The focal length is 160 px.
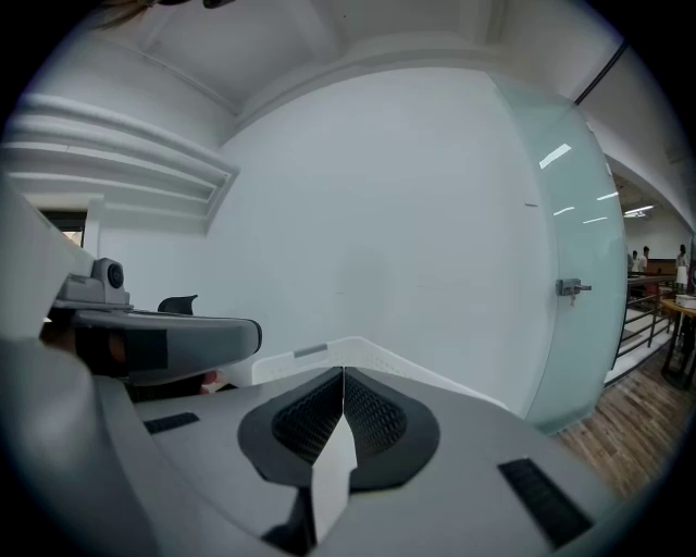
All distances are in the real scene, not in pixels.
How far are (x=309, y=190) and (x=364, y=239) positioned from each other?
0.444 metres

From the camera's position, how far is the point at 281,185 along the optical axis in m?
0.913

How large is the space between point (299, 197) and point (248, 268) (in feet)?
1.957

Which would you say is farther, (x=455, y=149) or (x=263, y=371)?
(x=455, y=149)

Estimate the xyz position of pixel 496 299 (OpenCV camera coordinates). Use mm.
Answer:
(720, 64, 624)

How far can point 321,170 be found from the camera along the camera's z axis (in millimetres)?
822

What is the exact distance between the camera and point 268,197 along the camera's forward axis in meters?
0.951

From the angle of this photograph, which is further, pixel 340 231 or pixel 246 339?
pixel 340 231

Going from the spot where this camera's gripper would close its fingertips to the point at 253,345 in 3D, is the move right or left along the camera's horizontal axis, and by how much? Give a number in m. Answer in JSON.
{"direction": "left", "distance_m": 0.054}

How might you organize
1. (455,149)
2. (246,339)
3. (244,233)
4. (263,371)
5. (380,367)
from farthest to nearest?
(244,233) → (455,149) → (380,367) → (263,371) → (246,339)

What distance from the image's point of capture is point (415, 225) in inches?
28.06

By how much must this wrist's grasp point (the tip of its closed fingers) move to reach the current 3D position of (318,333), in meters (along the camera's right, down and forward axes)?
(-0.153, 0.222, 0.828)

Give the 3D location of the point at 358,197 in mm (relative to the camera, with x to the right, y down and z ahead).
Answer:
(65, -453, 780)

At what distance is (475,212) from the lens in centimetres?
61.5

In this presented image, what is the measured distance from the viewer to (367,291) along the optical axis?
2.686 feet

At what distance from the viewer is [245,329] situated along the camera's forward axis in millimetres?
93

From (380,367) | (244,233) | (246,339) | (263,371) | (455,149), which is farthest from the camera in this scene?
(244,233)

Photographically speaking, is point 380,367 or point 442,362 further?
point 442,362

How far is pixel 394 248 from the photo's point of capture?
75.6 centimetres

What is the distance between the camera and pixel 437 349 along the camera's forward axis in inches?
28.97

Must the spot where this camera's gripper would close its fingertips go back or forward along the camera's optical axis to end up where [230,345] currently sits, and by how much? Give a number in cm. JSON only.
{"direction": "back", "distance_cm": 2.1}

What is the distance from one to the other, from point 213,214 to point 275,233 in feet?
2.654

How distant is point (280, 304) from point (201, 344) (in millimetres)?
988

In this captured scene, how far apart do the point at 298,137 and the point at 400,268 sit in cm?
105.8

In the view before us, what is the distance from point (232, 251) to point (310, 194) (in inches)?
29.68

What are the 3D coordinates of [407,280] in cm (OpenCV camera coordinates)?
(29.2, -2.9, 75.2)

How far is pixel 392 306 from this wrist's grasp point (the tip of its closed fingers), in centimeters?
72.3
